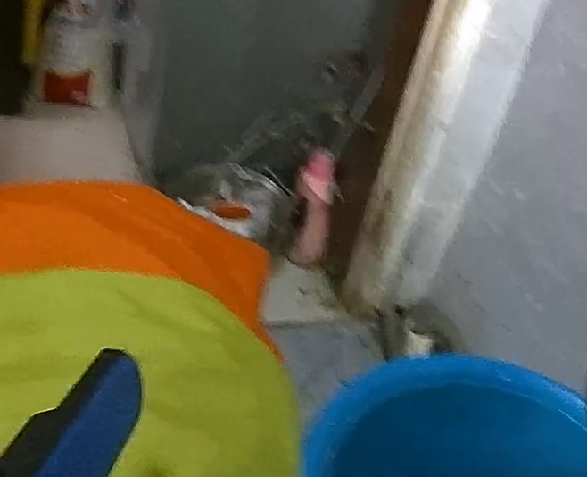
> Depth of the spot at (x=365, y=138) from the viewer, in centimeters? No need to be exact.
94 centimeters
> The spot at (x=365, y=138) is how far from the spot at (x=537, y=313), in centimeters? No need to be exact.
42 centimeters
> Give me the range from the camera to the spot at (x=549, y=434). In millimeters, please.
369 millimeters
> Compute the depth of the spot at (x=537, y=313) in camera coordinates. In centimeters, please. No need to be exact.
75 centimeters
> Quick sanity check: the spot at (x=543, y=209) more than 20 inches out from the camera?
yes
